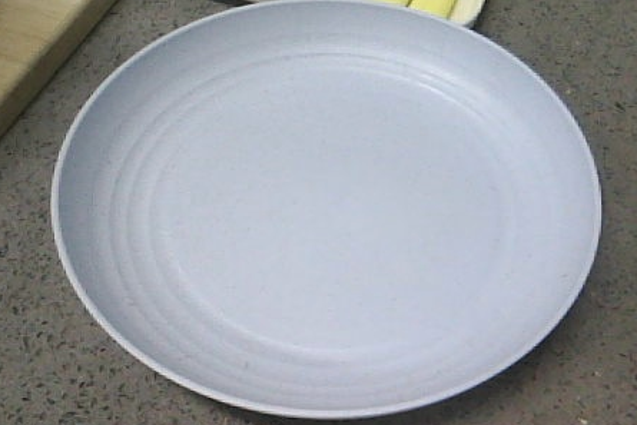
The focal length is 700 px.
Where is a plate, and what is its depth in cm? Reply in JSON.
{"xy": [325, 211], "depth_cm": 31.9}
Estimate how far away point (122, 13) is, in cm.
38.5
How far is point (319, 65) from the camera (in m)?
0.362
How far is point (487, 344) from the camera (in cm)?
27.4
